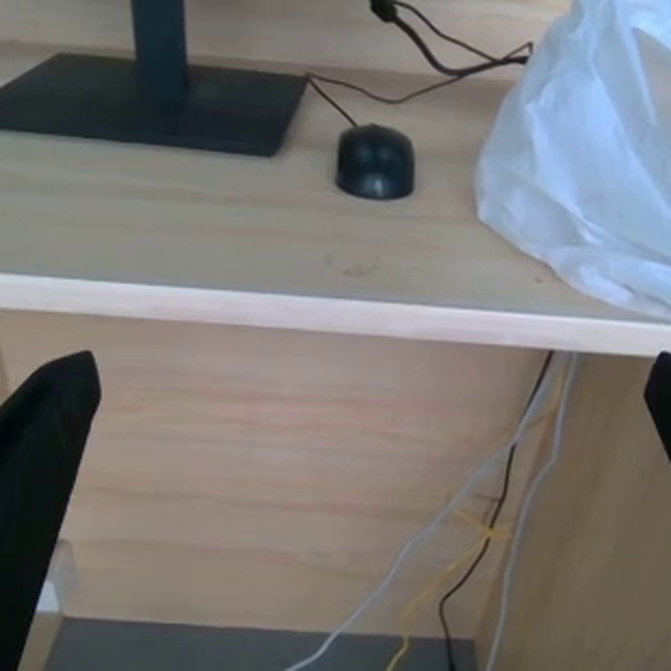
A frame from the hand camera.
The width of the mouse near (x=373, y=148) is 4.8 cm.
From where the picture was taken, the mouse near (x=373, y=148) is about 45.2 cm away.
